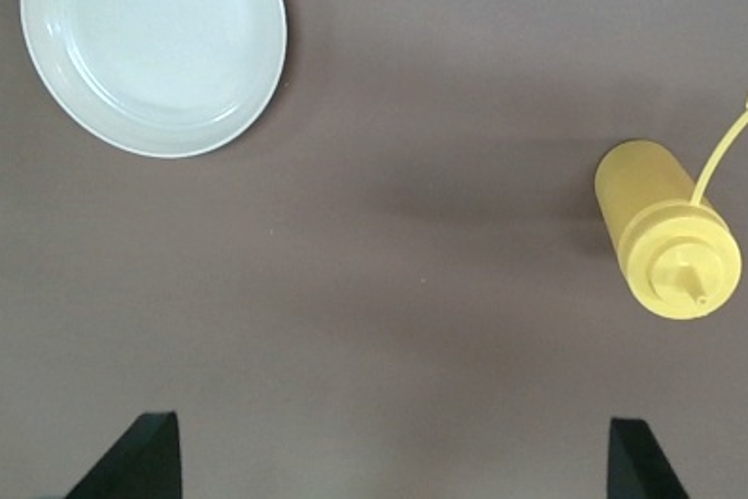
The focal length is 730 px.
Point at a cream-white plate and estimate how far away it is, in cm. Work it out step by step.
Position in the image: (152, 6)
Endpoints: (21, 17), (284, 17)
Size in pixels = 284 - 21 = 263 px
Real size ≈ 19.8 cm
Distance = focal length * real size / size in pixels = 730 * 19.8 / 263 = 55.0 cm
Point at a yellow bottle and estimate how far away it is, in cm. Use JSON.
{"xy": [677, 250], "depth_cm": 38.9}
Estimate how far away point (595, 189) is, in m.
0.54
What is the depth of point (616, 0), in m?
0.52
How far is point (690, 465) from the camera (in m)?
0.62
